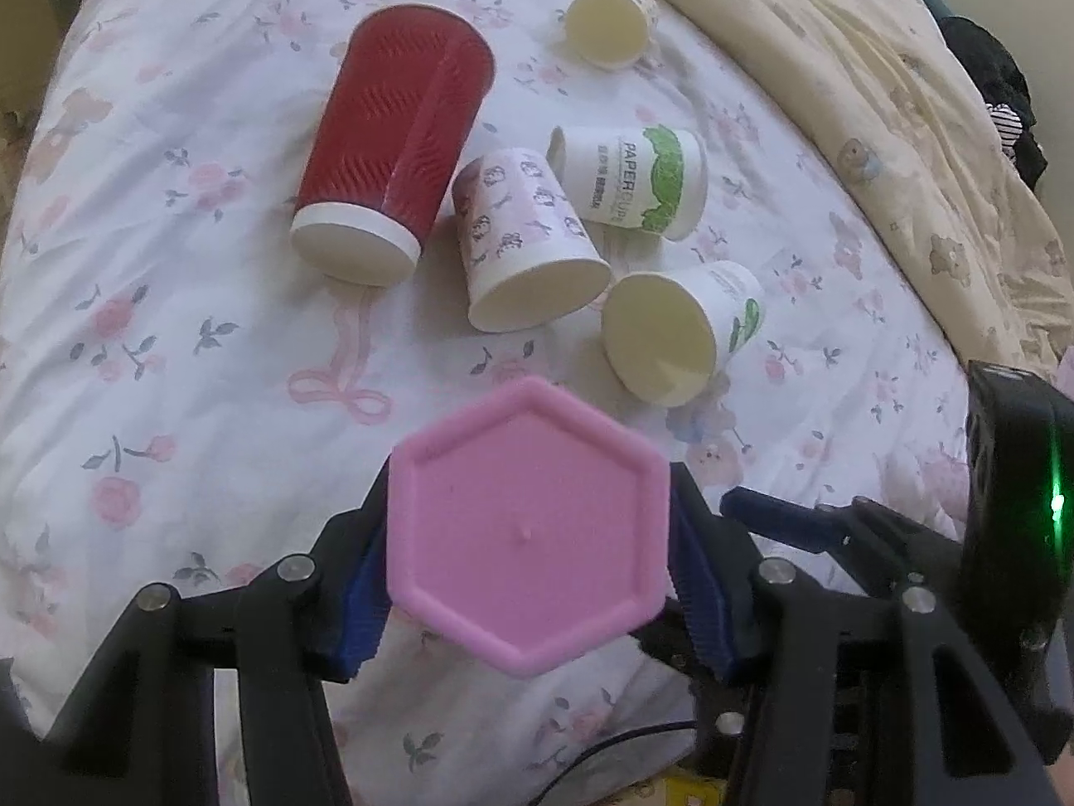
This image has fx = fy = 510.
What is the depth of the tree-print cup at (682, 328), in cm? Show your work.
True size ≈ 6.5 cm
Endpoints: (675, 268), (692, 400)
Size in the image = √((692 − 675)² + (400 − 268)²) = 133 px
Distance from the camera = focal length × true size / size in the image = 510 × 6.5 / 133 = 24.9 cm
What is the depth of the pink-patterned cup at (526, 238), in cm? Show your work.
True size ≈ 5.7 cm
Endpoints: (460, 246), (585, 231)
Size in the image = √((585 − 460)² + (246 − 231)²) = 126 px
Distance from the camera = focal length × true size / size in the image = 510 × 5.7 / 126 = 23.1 cm
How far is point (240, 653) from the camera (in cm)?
5.5
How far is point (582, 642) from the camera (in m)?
0.077
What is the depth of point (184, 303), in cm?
19.3
